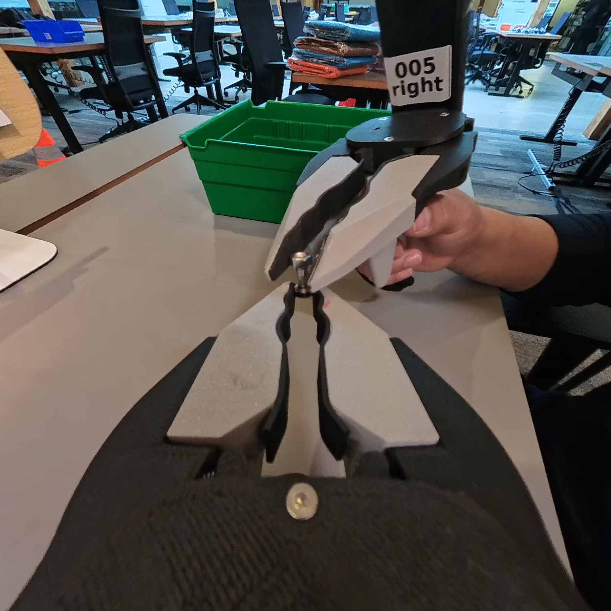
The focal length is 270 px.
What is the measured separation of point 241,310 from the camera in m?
0.276

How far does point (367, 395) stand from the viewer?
0.243ft

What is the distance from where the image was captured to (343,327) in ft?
0.327

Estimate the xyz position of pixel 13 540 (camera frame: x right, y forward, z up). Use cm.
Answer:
(-16.5, 15.2, -13.3)

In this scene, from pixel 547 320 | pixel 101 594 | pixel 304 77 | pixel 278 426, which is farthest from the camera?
pixel 304 77

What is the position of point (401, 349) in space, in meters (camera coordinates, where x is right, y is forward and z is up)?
(0.032, 0.090, -0.014)

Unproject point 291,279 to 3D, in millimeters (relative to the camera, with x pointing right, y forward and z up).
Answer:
(-16, 310, 29)

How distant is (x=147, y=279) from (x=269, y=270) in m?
0.238

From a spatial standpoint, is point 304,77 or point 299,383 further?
point 304,77

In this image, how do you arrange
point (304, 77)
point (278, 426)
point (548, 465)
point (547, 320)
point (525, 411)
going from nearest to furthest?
point (278, 426)
point (525, 411)
point (548, 465)
point (547, 320)
point (304, 77)

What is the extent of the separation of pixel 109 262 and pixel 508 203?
2.618 m

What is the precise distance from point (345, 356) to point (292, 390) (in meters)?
0.143

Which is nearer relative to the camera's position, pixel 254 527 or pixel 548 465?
pixel 254 527

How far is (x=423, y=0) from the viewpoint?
140 mm

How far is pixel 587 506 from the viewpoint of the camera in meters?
0.227

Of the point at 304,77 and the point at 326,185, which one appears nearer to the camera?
the point at 326,185

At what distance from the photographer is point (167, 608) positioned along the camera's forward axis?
3.8 cm

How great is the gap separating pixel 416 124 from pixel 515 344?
4.498ft

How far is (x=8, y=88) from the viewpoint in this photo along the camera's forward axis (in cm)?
25.2

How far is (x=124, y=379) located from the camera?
0.725ft

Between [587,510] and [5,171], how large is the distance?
370.7cm

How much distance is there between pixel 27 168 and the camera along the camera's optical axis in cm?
237.7

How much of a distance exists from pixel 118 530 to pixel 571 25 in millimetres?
7592
